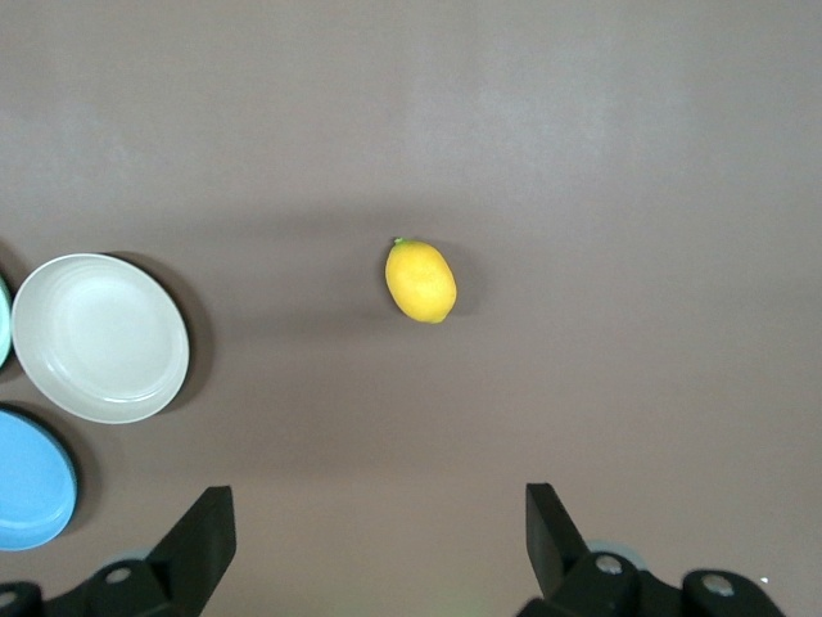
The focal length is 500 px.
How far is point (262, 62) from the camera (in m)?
0.475
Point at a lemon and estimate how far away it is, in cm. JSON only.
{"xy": [420, 282], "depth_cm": 46.8}
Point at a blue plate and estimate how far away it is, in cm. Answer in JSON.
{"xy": [39, 481], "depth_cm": 59.5}
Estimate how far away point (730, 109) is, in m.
0.466
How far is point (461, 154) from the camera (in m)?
0.489
